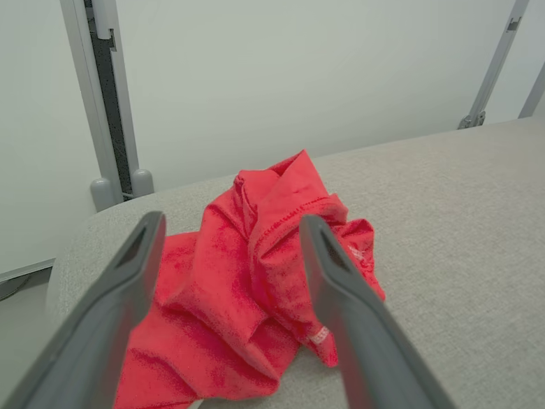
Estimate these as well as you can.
(1) Determine whether the spot at 484,338 is positioned farther from the camera than the clothing at 244,299.
Solution: yep
(2) depth of the seat at 488,235
A rough figure will do.
Solution: approx. 36 cm
(3) So how far is the seat at 488,235 from the clothing at 244,299? A rough figure will do.
Solution: approx. 29 cm
(4) So is the spot at 115,158 further from the camera than 130 cm, would you say?
Solution: nope
(5) What's the distance from my viewpoint to the spot at 51,159? A rough figure will do.
Solution: approx. 55 cm
